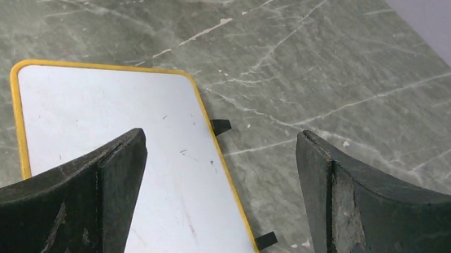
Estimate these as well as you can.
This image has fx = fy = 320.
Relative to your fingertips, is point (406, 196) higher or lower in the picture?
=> lower
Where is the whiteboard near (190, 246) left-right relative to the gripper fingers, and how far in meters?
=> 0.04 metres to the left
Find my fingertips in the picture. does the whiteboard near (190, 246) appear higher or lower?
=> lower
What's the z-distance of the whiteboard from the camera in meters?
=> 0.31 metres
